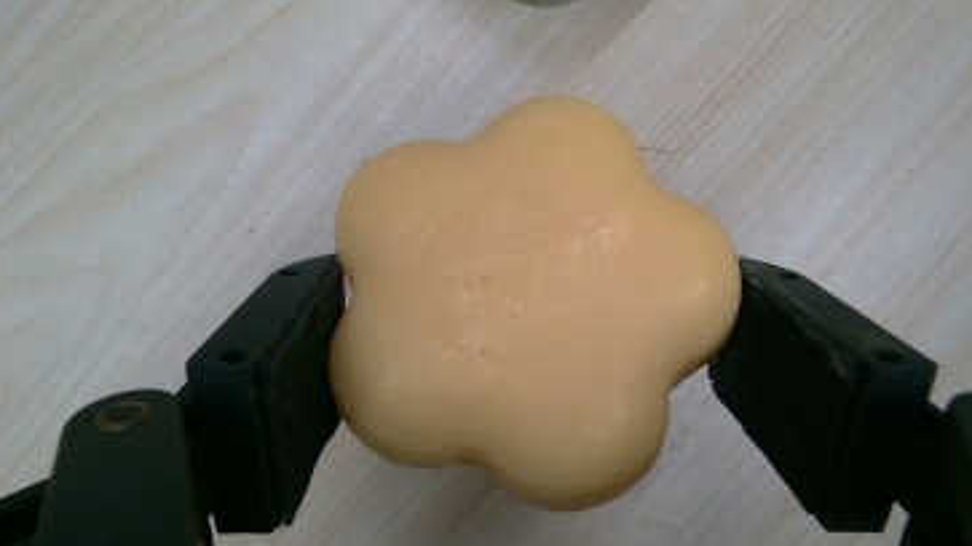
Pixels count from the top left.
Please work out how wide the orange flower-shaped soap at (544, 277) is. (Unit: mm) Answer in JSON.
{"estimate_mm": 56}
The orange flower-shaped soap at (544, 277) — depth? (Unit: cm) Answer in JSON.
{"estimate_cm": 7.9}
